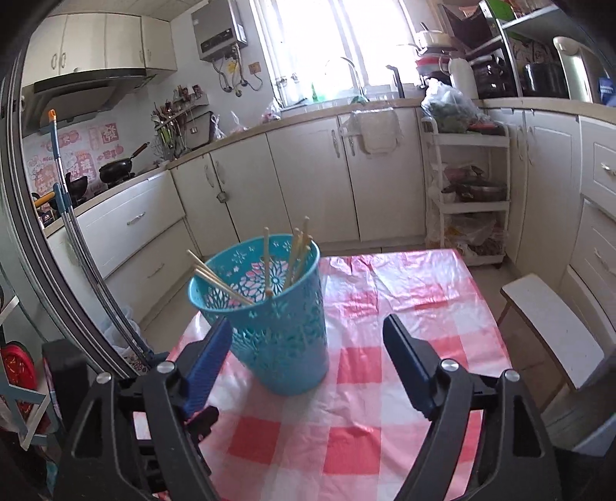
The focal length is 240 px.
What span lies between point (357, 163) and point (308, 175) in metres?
0.250

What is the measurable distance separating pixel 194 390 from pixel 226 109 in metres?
1.936

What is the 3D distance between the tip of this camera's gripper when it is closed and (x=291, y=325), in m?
0.066

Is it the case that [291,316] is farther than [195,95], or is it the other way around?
[195,95]

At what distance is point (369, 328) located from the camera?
0.315m

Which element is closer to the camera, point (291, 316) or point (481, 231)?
point (291, 316)

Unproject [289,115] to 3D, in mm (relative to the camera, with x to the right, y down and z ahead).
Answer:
(-129, -1006, 1447)

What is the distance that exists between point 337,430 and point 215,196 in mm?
1370

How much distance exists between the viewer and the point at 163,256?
4.131 ft

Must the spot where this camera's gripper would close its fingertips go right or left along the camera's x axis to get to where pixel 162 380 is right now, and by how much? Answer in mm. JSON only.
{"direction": "left", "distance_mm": 52}

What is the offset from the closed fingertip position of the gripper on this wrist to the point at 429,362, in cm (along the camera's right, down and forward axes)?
(4.7, 0.4, -5.2)

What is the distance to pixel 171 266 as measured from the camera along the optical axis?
1329 millimetres

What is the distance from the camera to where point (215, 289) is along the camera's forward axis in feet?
0.806

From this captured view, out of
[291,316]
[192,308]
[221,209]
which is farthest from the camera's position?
[221,209]

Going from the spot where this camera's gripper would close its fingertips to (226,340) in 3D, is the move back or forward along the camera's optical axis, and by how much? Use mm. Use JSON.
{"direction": "back", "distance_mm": 22}

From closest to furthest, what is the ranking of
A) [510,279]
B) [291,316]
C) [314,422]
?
[291,316]
[314,422]
[510,279]

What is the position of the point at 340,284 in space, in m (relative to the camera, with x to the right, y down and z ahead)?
(0.058, 0.047, 0.415)

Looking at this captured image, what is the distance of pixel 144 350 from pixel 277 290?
2.126ft

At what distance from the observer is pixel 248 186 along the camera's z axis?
1240mm

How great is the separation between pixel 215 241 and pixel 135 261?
1.893ft

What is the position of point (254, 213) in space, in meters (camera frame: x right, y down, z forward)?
(-0.307, -0.258, 1.324)

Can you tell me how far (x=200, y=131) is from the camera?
1506 millimetres

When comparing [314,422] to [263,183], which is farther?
[263,183]

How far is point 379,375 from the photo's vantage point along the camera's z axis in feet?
0.810

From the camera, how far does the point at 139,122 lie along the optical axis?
1.423m

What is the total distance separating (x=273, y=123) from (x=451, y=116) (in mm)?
812

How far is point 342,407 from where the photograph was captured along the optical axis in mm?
222
